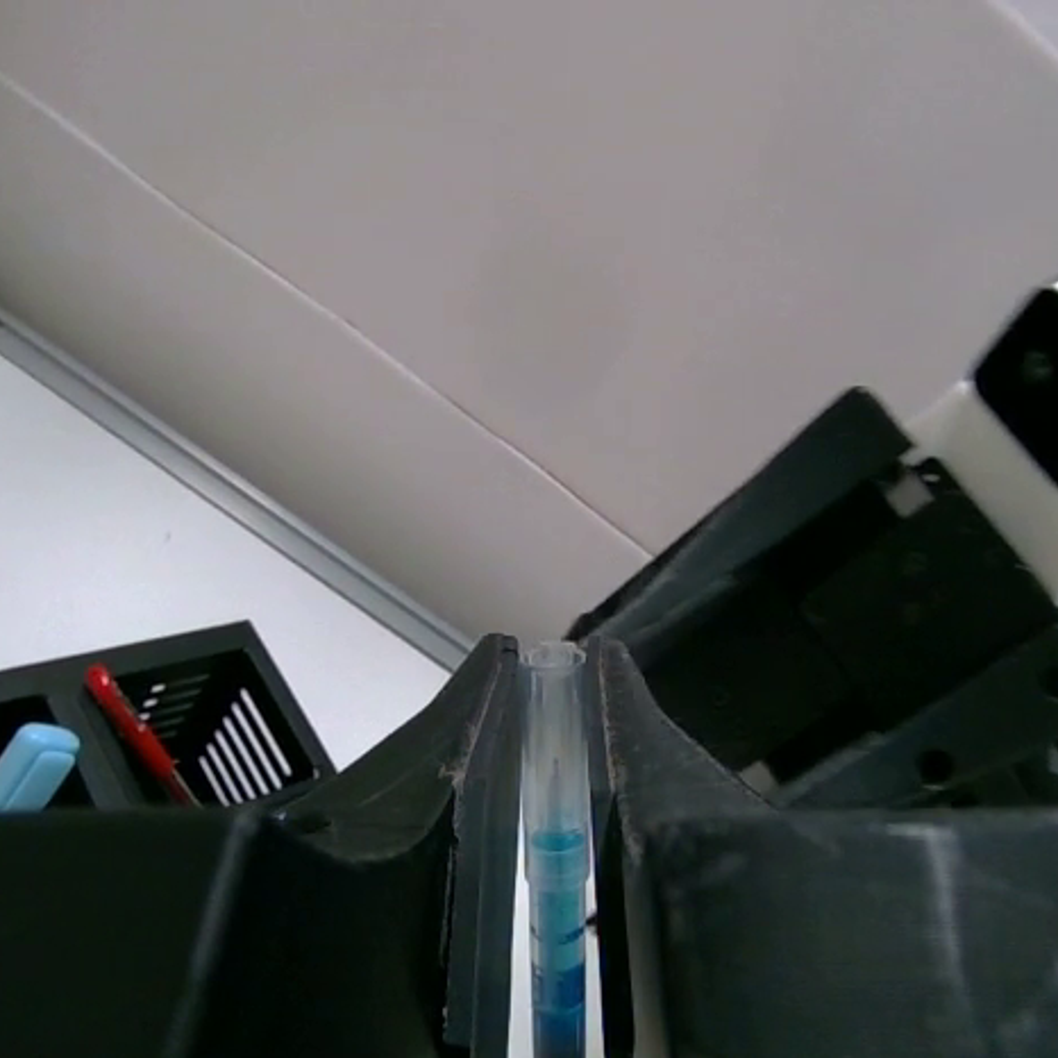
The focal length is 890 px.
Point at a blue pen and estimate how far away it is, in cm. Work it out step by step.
Position in the image: (39, 754)
Opposite edges: (1, 758), (54, 793)
Size in pixels = √((54 - 1)² + (793 - 758)²) = 64 px
Physical size ≈ 2.3 cm
Depth = focal length × physical size / size in pixels = 890 × 2.3 / 64 = 32.0 cm
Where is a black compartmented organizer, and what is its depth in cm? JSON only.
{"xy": [207, 686], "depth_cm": 43.7}
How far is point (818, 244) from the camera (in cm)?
55.2
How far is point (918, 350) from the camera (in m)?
0.571
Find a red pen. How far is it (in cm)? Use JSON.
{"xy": [130, 727], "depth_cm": 38.1}
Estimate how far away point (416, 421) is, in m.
0.670
